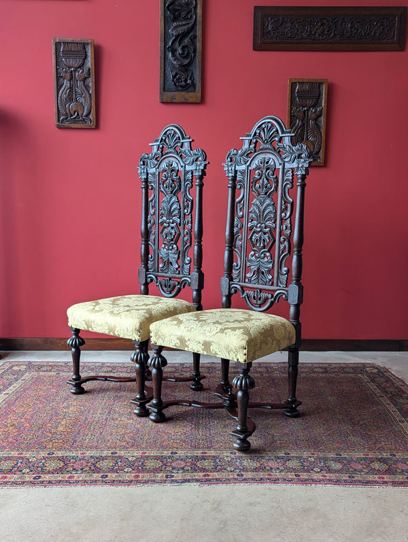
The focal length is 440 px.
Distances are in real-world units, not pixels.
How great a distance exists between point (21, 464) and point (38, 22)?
3.01 meters

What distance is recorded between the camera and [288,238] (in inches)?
91.7

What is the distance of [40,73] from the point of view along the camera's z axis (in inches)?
130

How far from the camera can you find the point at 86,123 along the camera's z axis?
332cm

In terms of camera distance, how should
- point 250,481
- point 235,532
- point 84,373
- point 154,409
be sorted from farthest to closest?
point 84,373 → point 154,409 → point 250,481 → point 235,532

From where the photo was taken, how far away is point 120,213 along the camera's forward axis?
135 inches

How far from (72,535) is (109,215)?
2.37 metres

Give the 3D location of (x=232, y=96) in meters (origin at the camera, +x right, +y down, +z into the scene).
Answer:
(0.22, -1.30, 3.31)

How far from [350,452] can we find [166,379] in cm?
119

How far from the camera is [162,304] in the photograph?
2486 mm

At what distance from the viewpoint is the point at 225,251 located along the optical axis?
2.53m

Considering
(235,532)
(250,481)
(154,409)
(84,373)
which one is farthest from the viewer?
(84,373)

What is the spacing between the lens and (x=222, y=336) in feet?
6.50

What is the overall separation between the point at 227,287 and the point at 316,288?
1.17 m

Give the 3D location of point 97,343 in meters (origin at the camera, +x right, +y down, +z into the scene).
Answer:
(-0.84, 0.57, 3.49)

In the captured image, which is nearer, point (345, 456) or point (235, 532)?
point (235, 532)

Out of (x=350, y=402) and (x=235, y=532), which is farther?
(x=350, y=402)

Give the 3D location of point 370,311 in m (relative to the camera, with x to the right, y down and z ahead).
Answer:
(1.30, 0.31, 3.48)

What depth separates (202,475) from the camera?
5.88 feet

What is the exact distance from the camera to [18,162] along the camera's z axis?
3.37 m

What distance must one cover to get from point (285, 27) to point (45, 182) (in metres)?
2.12

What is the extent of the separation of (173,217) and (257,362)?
127 cm

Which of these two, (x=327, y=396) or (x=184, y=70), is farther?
(x=184, y=70)
